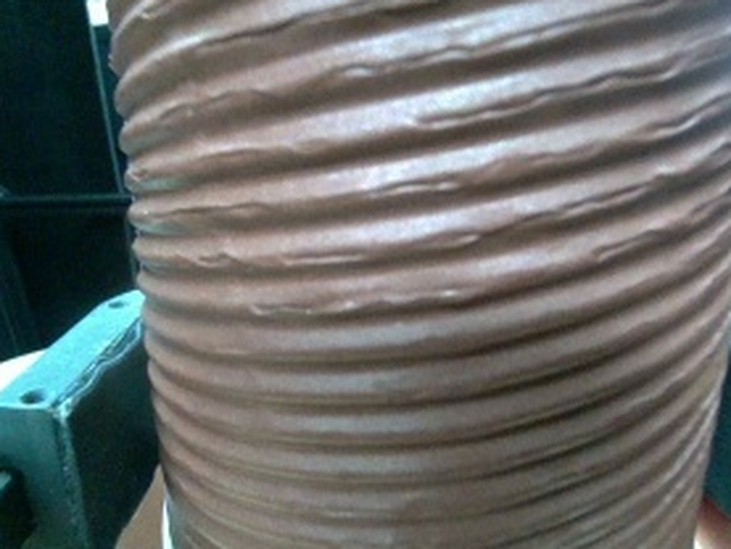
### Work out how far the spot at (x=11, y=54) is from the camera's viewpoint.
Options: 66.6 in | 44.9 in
44.9 in

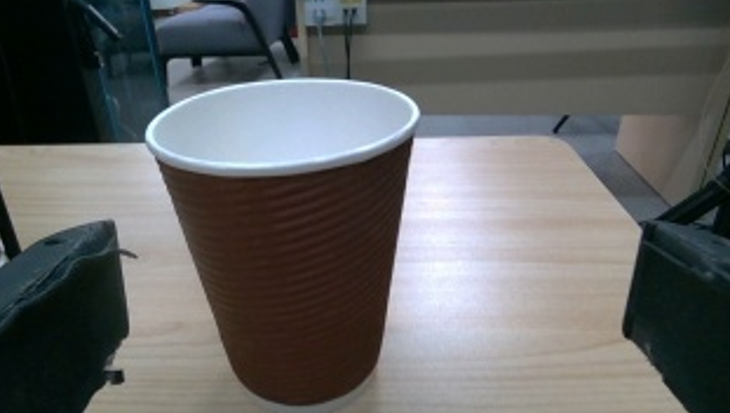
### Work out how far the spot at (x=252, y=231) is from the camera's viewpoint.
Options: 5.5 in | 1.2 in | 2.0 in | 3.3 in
5.5 in

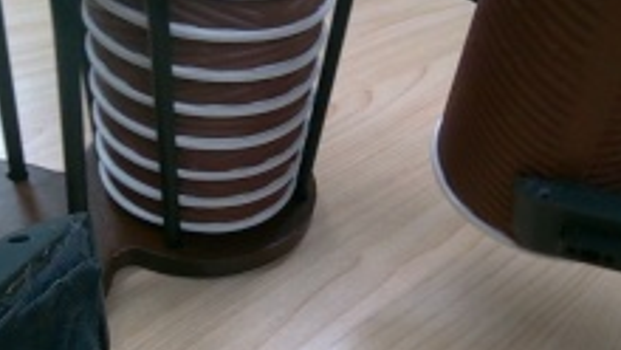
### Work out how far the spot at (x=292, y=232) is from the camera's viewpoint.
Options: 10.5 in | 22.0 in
10.5 in

